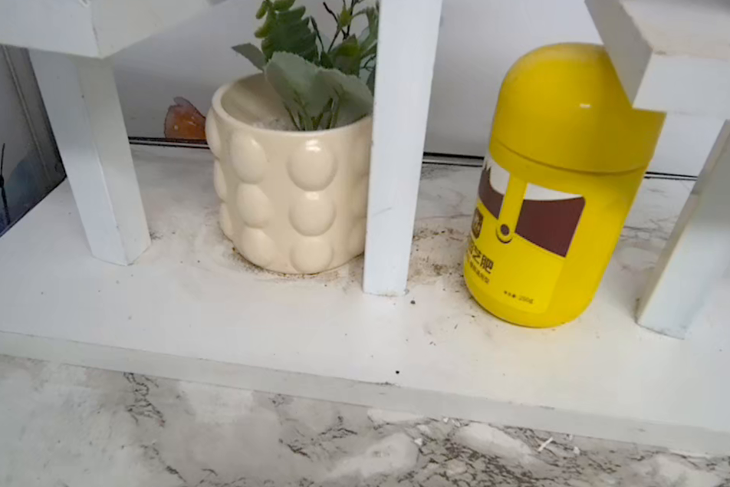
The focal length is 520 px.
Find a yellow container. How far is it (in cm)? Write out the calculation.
Location: (570, 154)
Edge pixels: (485, 161), (629, 208)
Size in the image = √((629 - 485)² + (208 - 161)²) = 151 px
True size ≈ 6.7 cm
Depth = focal length × true size / size in the image = 520 × 6.7 / 151 = 23.1 cm
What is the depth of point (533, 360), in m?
0.261
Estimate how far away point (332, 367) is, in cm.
25.0
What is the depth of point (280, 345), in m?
0.258
